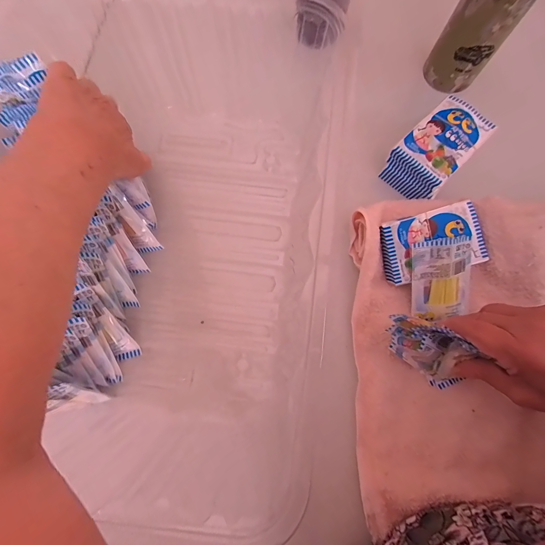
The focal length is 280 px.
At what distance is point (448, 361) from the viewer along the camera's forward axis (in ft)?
0.914

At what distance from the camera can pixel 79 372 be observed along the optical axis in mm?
279

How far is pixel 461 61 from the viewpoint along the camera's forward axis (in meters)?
0.337

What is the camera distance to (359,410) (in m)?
0.298

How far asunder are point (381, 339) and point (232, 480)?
199 mm

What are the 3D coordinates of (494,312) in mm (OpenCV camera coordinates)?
(201, 36, 251)

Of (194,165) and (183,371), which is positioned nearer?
(183,371)

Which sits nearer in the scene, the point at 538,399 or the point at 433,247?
the point at 538,399

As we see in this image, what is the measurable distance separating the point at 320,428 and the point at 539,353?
213 mm

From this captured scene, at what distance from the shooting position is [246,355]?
325mm

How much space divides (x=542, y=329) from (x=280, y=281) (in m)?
0.233

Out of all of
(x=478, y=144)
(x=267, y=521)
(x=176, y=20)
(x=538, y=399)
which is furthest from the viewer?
(x=478, y=144)

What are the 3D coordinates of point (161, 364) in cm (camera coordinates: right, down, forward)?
(-12.7, 10.5, 32.1)

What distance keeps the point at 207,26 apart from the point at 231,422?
407mm

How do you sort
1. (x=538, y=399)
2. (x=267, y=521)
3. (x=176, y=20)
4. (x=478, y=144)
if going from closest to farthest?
(x=267, y=521) < (x=538, y=399) < (x=176, y=20) < (x=478, y=144)

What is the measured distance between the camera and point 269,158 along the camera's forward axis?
0.357 meters

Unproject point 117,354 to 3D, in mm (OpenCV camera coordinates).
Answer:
(-170, 90, 310)

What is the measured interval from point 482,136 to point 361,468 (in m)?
0.388

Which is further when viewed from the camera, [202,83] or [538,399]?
[202,83]

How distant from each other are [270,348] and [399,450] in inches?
6.67

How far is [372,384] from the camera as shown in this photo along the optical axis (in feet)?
0.986

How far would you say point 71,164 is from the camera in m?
0.185

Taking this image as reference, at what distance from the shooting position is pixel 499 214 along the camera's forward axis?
0.988ft
